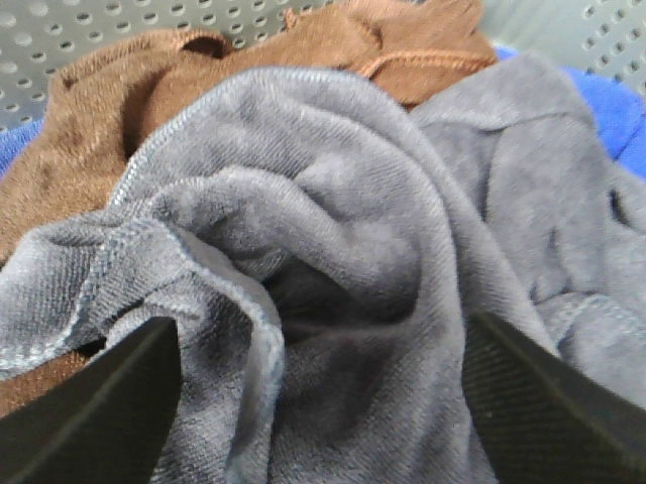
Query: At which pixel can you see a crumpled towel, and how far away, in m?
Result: (333, 253), 0.158 m
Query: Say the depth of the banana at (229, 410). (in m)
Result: not in frame
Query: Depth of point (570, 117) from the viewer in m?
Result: 0.183 m
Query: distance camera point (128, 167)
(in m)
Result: 0.171 m
